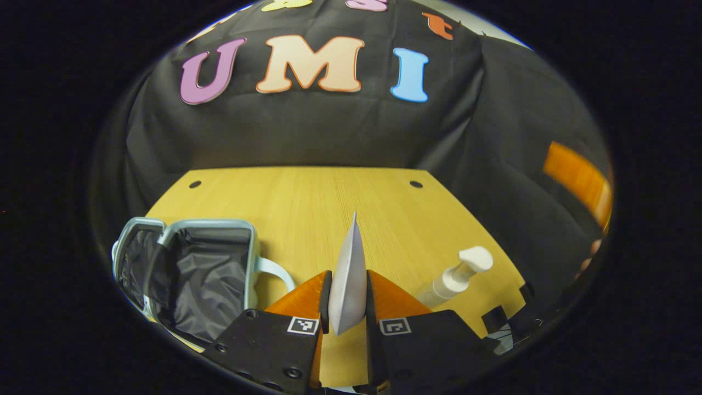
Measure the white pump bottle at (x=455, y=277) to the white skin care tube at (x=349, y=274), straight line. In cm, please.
14.2
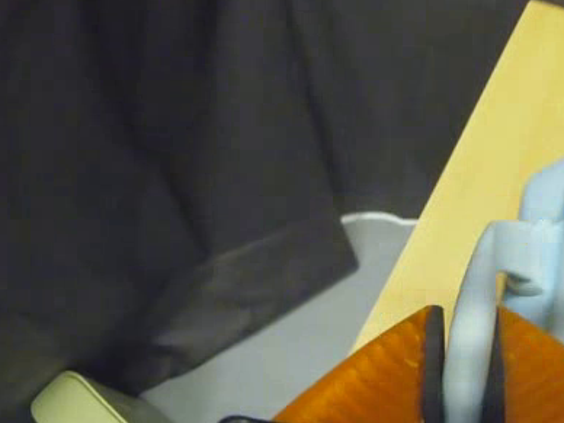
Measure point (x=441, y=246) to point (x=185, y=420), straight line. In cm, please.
81.1
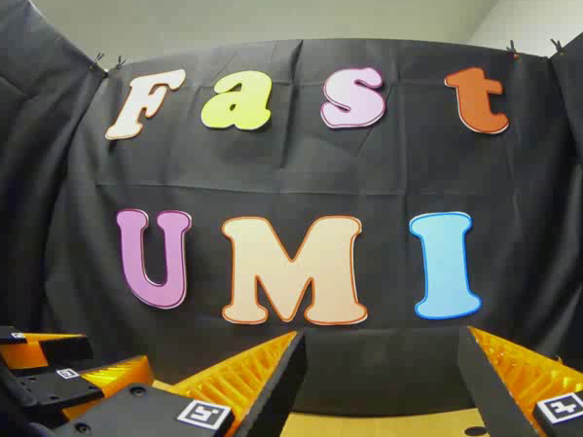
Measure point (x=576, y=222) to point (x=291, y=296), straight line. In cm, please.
88.7
